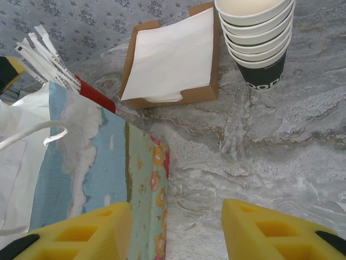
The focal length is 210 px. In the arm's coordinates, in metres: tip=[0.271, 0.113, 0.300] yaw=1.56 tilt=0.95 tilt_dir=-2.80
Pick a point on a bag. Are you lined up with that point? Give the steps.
Bag: pixel (87, 179)
Spot straight below the gripper: (255, 220)
Error right in the picture ≈ -0.142 m
Error up in the picture ≈ 0.040 m
Picture right, in the arm's axes = (cos(yaw), sin(yaw)) = (cos(1.56), sin(1.56)) = (0.011, 1.000)
Picture up, in the arm's axes = (-sin(yaw), cos(yaw)) = (-1.000, 0.011)
Move = error right × picture right + error up × picture up = -0.142 × (0.011, 1.000) + 0.040 × (-1.000, 0.011) = (-0.042, -0.142) m
New position = tip + move = (0.271, 0.113) + (-0.042, -0.142) = (0.229, -0.029) m
Length of the move = √((-0.042)² + (-0.142)²) = 0.148 m
Lined up (within 0.02 m)? 0.148 ≥ 0.02, so no
